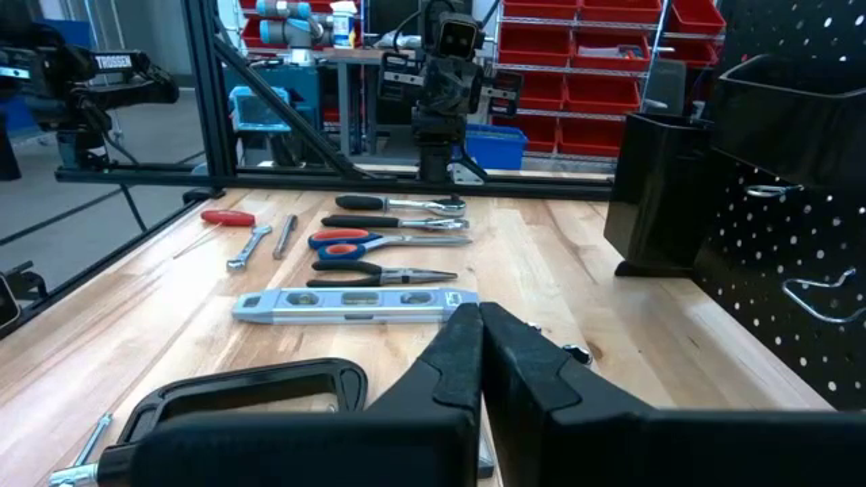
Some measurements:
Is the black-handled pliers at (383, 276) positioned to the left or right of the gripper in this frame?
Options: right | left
left
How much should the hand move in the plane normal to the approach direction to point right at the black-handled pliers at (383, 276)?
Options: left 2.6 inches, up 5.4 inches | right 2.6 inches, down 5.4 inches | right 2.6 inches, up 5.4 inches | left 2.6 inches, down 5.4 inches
left 2.6 inches, down 5.4 inches
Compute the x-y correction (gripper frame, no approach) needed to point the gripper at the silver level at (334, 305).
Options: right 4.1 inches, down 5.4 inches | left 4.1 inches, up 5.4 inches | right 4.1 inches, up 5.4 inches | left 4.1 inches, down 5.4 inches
left 4.1 inches, down 5.4 inches
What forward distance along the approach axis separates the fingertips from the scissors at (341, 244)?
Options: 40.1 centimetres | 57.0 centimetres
40.1 centimetres
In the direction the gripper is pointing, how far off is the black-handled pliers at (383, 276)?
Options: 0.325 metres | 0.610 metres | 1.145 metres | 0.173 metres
0.325 metres
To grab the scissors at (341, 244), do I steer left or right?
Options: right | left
left
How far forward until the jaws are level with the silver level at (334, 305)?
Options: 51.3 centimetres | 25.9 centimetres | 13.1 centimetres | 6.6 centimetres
25.9 centimetres
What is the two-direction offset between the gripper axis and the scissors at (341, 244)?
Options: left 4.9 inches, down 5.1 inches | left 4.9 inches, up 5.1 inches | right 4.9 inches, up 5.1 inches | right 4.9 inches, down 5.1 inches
left 4.9 inches, down 5.1 inches
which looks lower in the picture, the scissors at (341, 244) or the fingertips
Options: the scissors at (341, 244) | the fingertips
the fingertips
